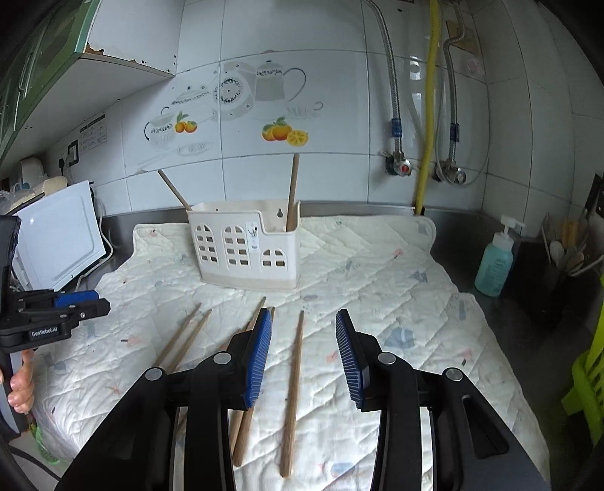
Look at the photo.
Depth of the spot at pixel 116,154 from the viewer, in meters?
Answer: Approx. 0.48 meters.
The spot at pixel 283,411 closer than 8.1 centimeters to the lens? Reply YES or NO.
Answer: NO.
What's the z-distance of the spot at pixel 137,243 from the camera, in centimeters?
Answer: Approx. 55 centimeters.
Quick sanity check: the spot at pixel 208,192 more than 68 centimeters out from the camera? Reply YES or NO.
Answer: NO.
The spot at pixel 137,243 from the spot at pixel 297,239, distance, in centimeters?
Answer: Approx. 50 centimeters.
